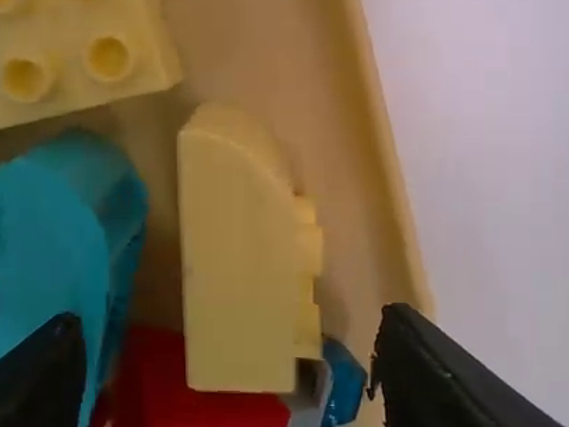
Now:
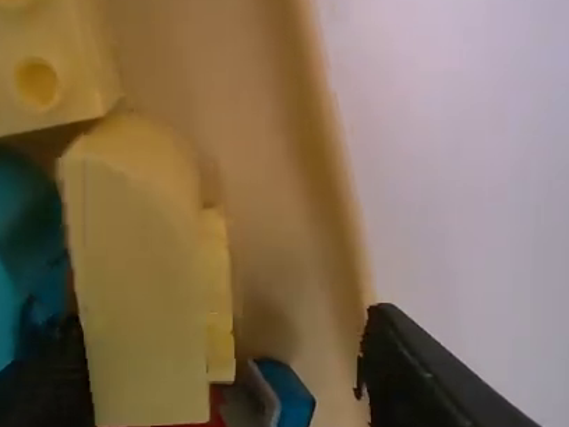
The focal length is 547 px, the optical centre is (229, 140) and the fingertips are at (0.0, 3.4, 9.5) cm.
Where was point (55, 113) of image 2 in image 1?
[126, 86]
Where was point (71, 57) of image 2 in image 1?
[139, 35]
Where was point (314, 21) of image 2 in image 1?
[361, 9]
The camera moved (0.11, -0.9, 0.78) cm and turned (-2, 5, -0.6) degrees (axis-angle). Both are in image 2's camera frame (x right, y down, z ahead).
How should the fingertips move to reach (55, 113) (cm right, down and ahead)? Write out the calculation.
Same point in image 1: (126, 86)
Lens distortion: small
With the camera's turn undone = (126, 86) rotated by (2, -5, 0.6) degrees = (76, 64)
Parallax in y = 64 - 113 = -49 px
Pixels from centre = 64 - 140 = -76 px
Depth = (focal length × move down - pixels from centre × move ahead) / parallax = (547 × (-0.9) - (-76) × 0.78) / (-49) = (-492.3 - (-59.28)) / (-49) = -433.02 / (-49) = 8.8 cm
Right of the camera = (x - centre x) × depth / focal length = (55 - 229) × 8.8 / 547 = -2.8 cm
Down from the camera = (y - centre y) × depth / focal length = (113 - 140) × 8.8 / 547 = -0.4 cm
From the fingertips = (right, down, depth) - fingertips = (-2.8, -0.4, 8.8) - (0.0, 3.4, 9.5) = (-2.8, -3.8, -0.7) cm
Is that point where the fingertips would close? no
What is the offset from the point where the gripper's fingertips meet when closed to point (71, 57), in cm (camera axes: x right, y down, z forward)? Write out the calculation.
Same point in image 1: (139, 35)
Lens distortion: small
With the camera's turn undone = (139, 35) rotated by (2, -5, 0.6) degrees = (90, 12)
Parallax in y = 12 - 57 = -45 px
Pixels from centre = 12 - 140 = -128 px
Depth = (focal length × move down - pixels from centre × move ahead) / parallax = (547 × (-0.9) - (-128) × 0.78) / (-45) = (-492.3 - (-99.84)) / (-45) = -392.46 / (-45) = 8.7 cm
Right of the camera = (x - centre x) × depth / focal length = (71 - 229) × 8.7 / 547 = -2.5 cm
Down from the camera = (y - centre y) × depth / focal length = (57 - 140) × 8.7 / 547 = -1.3 cm
From the fingertips = (right, down, depth) - fingertips = (-2.5, -1.3, 8.7) - (0.0, 3.4, 9.5) = (-2.5, -4.7, -0.8) cm
Is that point where the fingertips would close? no
